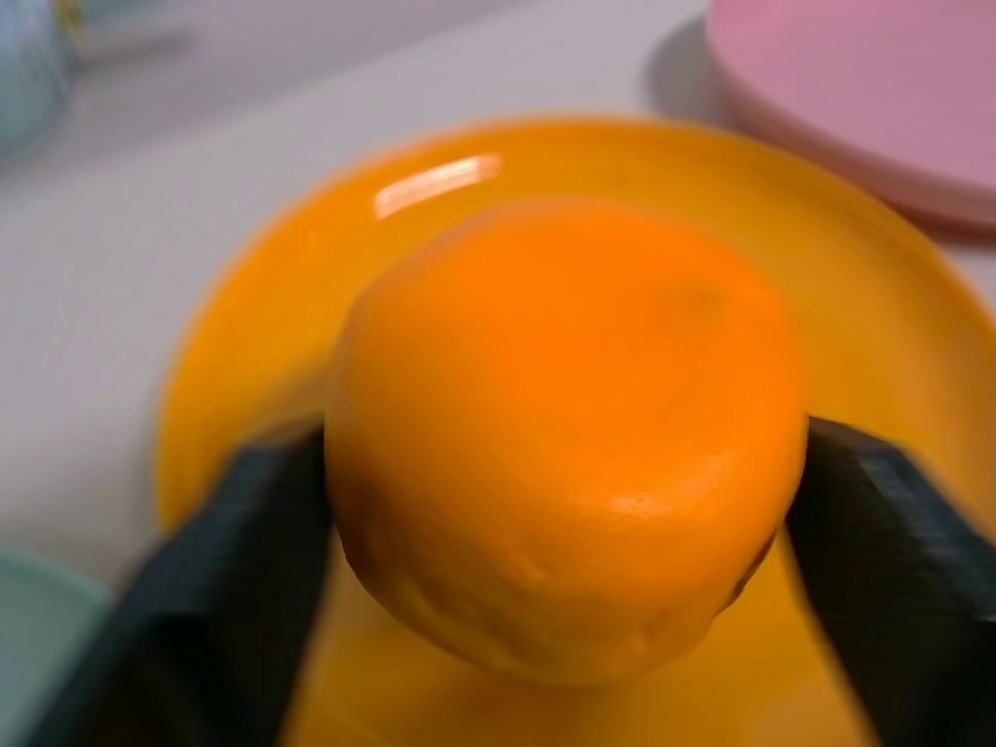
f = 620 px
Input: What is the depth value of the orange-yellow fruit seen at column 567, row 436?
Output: About 6.8 cm.
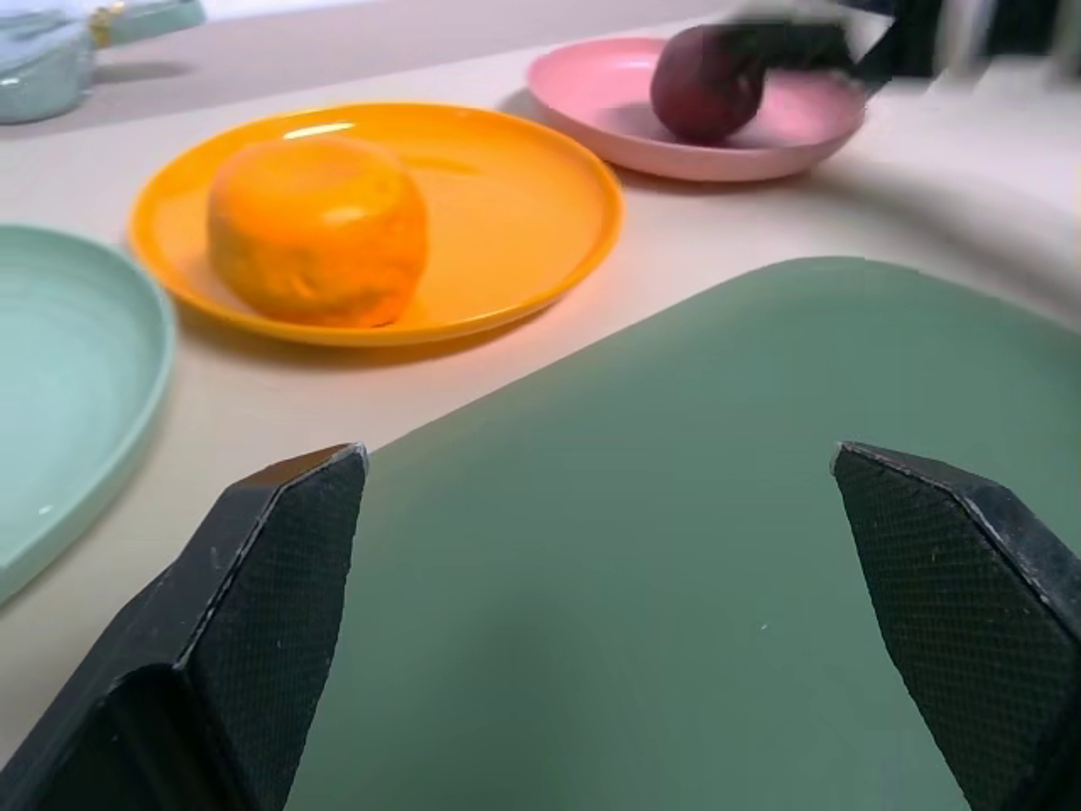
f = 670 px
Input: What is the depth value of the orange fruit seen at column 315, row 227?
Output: About 20.8 cm.
